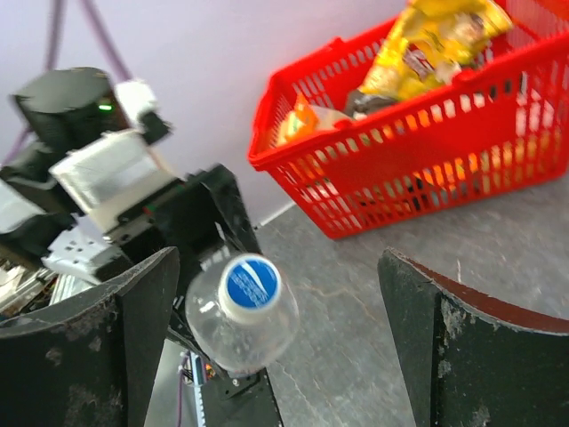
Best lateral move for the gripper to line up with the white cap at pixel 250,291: left.
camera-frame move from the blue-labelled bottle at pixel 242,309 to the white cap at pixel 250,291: 0.4 centimetres to the right, 0.8 centimetres up and 0.2 centimetres forward
